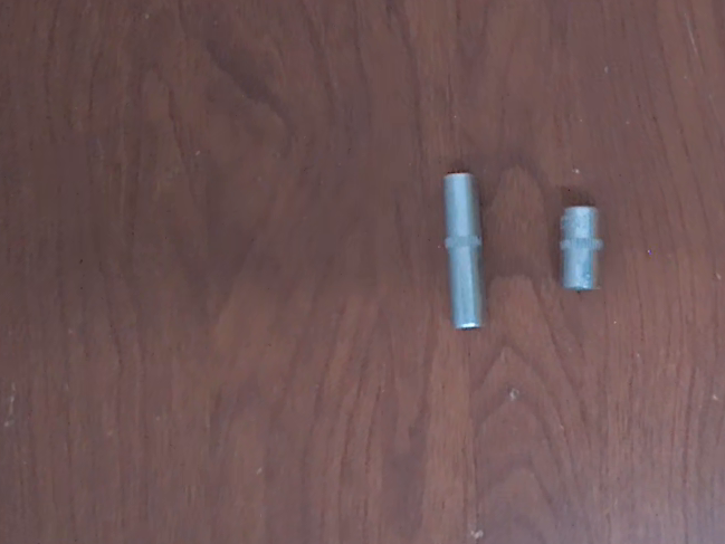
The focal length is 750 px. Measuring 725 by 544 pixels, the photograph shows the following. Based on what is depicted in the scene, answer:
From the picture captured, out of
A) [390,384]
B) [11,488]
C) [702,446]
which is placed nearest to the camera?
[702,446]

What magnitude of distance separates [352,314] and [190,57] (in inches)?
3.95

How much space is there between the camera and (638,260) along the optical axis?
23.4 cm

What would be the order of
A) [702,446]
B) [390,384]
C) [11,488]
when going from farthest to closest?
[11,488]
[390,384]
[702,446]

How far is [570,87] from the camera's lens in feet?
0.795

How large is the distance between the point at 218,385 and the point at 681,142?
170 mm

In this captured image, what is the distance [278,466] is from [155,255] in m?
0.077

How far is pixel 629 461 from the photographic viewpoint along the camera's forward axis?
23.3 cm

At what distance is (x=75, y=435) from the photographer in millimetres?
287

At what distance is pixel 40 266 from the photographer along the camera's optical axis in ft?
0.964

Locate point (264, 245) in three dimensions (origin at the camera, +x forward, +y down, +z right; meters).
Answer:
(0.271, -0.009, -0.029)

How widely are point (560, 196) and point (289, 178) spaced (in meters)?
0.091

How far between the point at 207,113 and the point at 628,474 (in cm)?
18.1

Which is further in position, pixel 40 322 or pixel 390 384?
pixel 40 322

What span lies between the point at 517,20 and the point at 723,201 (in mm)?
91

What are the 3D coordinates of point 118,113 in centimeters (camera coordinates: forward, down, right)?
(28.8, -5.2, -7.7)

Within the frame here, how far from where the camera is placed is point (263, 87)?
0.274 meters

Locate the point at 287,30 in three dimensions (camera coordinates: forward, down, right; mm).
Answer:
(272, -78, -23)

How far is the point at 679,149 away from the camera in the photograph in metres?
0.231

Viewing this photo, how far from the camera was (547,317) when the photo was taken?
0.242 metres

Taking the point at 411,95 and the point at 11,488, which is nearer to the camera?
the point at 411,95

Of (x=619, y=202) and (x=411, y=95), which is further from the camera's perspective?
(x=411, y=95)

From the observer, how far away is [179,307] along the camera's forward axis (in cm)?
27.9
